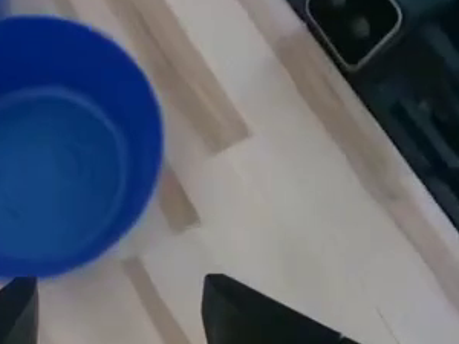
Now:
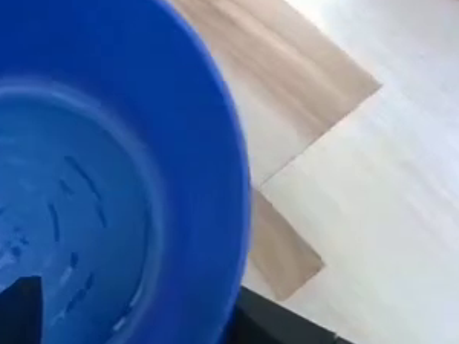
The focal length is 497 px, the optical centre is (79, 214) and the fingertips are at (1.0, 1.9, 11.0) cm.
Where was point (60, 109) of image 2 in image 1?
[80, 109]
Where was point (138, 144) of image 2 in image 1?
[120, 134]
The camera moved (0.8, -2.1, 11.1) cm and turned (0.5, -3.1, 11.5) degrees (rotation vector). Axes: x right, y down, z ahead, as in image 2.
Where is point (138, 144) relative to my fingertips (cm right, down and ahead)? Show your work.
Match in image 1: (120, 134)
Lens distortion: small, but the shift is too small to rely on once the turn is undone
Depth by eye ~ 13.8 cm
Right of the camera = (x - centre x) * depth / focal length = (138 - 79) * 13.8 / 497 = 1.6 cm
Down from the camera = (y - centre y) * depth / focal length = (144 - 214) * 13.8 / 497 = -1.9 cm
From the fingertips = (right, down, depth) - fingertips = (1.6, -1.9, 13.8) - (1.0, 1.9, 11.0) = (0.6, -3.8, 2.8) cm
Would the fingertips close on that exact spot? no
